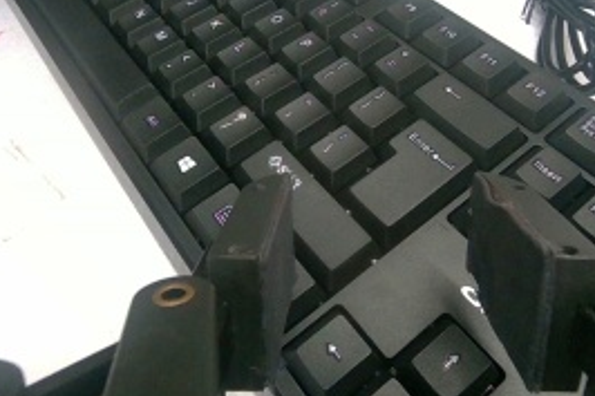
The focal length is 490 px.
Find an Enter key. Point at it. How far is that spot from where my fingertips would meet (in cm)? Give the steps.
Where the fingertips would meet: at (377, 213), depth ≈ 11.2 cm
Enter key: at (381, 195), depth ≈ 13.5 cm
Forward = object depth − fingertip depth = 13.5 − 11.2 = 2.3 cm
Right of the fingertips ≈ 0.3 cm
Down from the fingertips ≈ -0.4 cm
Total distance = √(forward² + right² + down²) = √(2.3² + 0.3² + (-0.4)²) = 2.4 cm
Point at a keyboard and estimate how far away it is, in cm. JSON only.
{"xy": [235, 41], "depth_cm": 17.8}
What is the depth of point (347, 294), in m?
0.124
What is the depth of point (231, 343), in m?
0.073
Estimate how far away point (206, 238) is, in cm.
13.4
